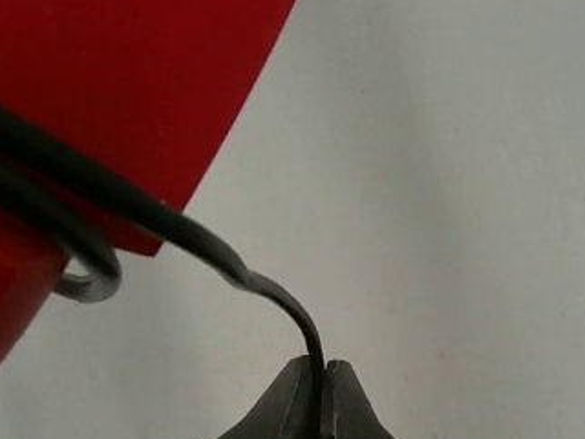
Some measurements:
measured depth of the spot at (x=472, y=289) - 35.4 centimetres
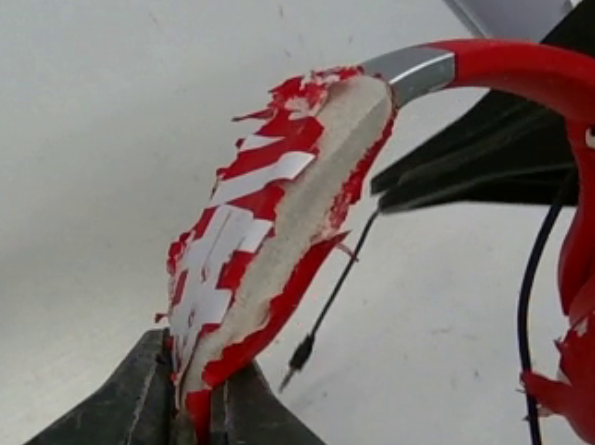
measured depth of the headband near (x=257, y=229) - 11.2 centimetres
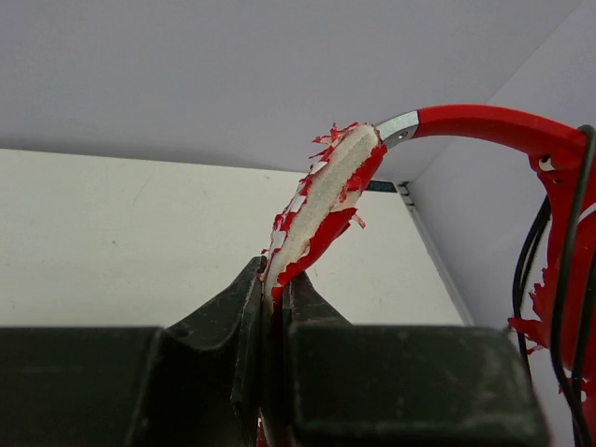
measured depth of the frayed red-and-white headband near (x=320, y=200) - 11.3 centimetres
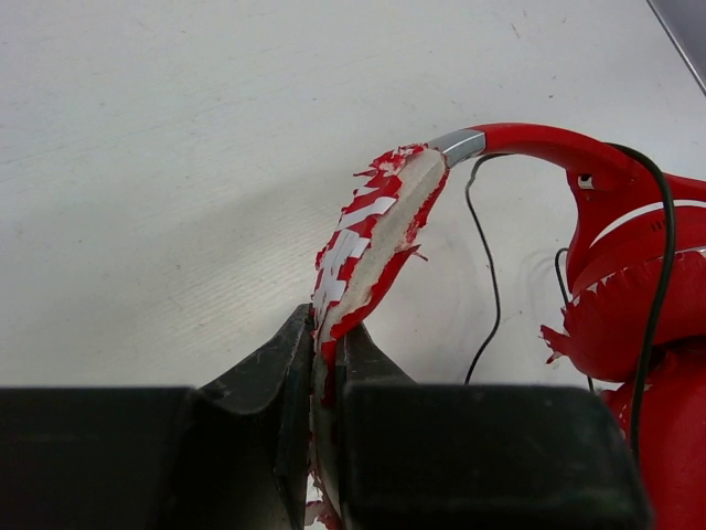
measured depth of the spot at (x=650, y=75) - 43.0 centimetres
